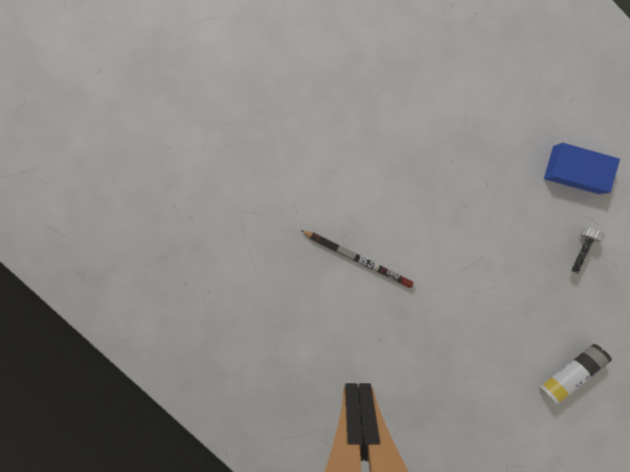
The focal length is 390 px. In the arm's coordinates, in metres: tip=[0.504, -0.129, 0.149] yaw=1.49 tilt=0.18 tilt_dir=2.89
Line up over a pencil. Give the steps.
Pencil: at (359, 259)
Going straight down, the gripper lands at: (338, 302)
Offset right in the picture ≈ 0.020 m
Offset up in the picture ≈ 0.044 m
Picture right, in the arm's axes = (cos(yaw), sin(yaw)) = (cos(1.49), sin(1.49)) = (0.081, 0.997)
Picture up, in the arm's axes = (-sin(yaw), cos(yaw)) = (-0.997, 0.081)
Move = offset right × picture right + offset up × picture up = 0.020 × (0.081, 0.997) + 0.044 × (-0.997, 0.081) = (-0.042, 0.024) m
Target = tip + move = (0.504, -0.129) + (-0.042, 0.024) = (0.462, -0.105) m
Distance to move = √((-0.042)² + 0.024²) = 0.048 m
Lined up before the move (within 0.02 m)? 0.048 ≥ 0.02, so no
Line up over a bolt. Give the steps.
Bolt: at (586, 247)
Going straight down, the gripper lands at: (338, 302)
Offset right in the picture ≈ 0.240 m
Offset up in the picture ≈ 0.056 m
Picture right, in the arm's axes = (cos(yaw), sin(yaw)) = (cos(1.49), sin(1.49)) = (0.081, 0.997)
Picture up, in the arm's axes = (-sin(yaw), cos(yaw)) = (-0.997, 0.081)
Move = offset right × picture right + offset up × picture up = 0.240 × (0.081, 0.997) + 0.056 × (-0.997, 0.081) = (-0.036, 0.244) m
Target = tip + move = (0.504, -0.129) + (-0.036, 0.244) = (0.468, 0.115) m
Distance to move = √((-0.036)² + 0.244²) = 0.247 m
Lined up before the move (within 0.02 m)? 0.247 ≥ 0.02, so no
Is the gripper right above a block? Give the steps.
Block: at (582, 169)
Going straight down, the gripper lands at: (338, 302)
Offset right in the picture ≈ 0.231 m
Offset up in the picture ≈ 0.130 m
Picture right, in the arm's axes = (cos(yaw), sin(yaw)) = (cos(1.49), sin(1.49)) = (0.081, 0.997)
Picture up, in the arm's axes = (-sin(yaw), cos(yaw)) = (-0.997, 0.081)
Move = offset right × picture right + offset up × picture up = 0.231 × (0.081, 0.997) + 0.130 × (-0.997, 0.081) = (-0.111, 0.241) m
Target = tip + move = (0.504, -0.129) + (-0.111, 0.241) = (0.393, 0.112) m
Distance to move = √((-0.111)² + 0.241²) = 0.265 m
Lined up (within 0.02 m)? 0.265 ≥ 0.02, so no
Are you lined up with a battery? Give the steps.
Battery: at (576, 374)
Going straight down, the gripper lands at: (338, 302)
Offset right in the picture ≈ 0.230 m
Offset up in the picture ≈ -0.068 m
Picture right, in the arm's axes = (cos(yaw), sin(yaw)) = (cos(1.49), sin(1.49)) = (0.081, 0.997)
Picture up, in the arm's axes = (-sin(yaw), cos(yaw)) = (-0.997, 0.081)
Move = offset right × picture right + offset up × picture up = 0.230 × (0.081, 0.997) + (-0.068) × (-0.997, 0.081) = (0.086, 0.224) m
Target = tip + move = (0.504, -0.129) + (0.086, 0.224) = (0.590, 0.095) m
Distance to move = √(0.086² + 0.224²) = 0.240 m
Lined up (within 0.02 m)? 0.240 ≥ 0.02, so no
